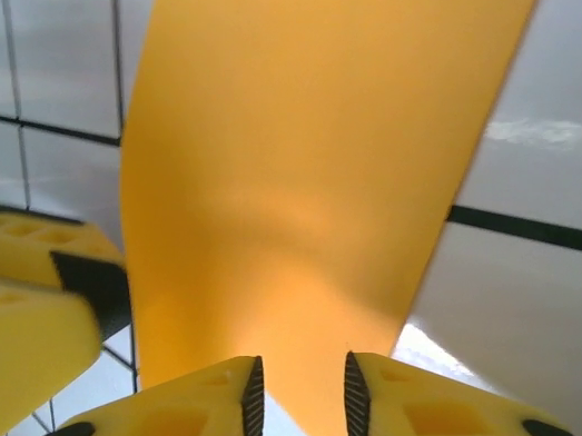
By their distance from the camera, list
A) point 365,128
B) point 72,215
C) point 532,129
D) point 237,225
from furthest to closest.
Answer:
point 72,215 → point 237,225 → point 365,128 → point 532,129

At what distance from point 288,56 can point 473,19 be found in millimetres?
46

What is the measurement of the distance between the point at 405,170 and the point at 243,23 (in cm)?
6.1

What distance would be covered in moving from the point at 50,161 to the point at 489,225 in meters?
0.20

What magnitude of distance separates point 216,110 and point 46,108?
0.12 m

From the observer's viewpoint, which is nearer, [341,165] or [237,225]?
[341,165]

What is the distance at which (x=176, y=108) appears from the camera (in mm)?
144

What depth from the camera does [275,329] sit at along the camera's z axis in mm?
132

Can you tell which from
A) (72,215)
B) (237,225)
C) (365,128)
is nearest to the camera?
(365,128)

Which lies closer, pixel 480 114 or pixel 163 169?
pixel 480 114

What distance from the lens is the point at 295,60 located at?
0.11m

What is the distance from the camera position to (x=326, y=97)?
106mm

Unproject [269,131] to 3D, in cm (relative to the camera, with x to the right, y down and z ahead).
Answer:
(-0.6, -2.3, 12.0)

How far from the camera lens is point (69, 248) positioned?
0.389 feet

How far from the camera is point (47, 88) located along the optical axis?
0.20 m

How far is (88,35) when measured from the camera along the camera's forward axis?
17.0cm

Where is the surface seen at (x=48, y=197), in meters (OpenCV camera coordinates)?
(-0.123, -0.010, 0.222)

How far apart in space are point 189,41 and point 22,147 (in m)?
0.15

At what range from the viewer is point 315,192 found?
11.4cm

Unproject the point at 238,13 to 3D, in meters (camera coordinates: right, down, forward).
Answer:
(-0.014, -0.056, 0.119)

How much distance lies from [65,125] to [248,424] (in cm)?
16.6

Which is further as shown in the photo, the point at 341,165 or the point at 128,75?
the point at 128,75

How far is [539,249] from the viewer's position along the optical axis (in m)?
0.08
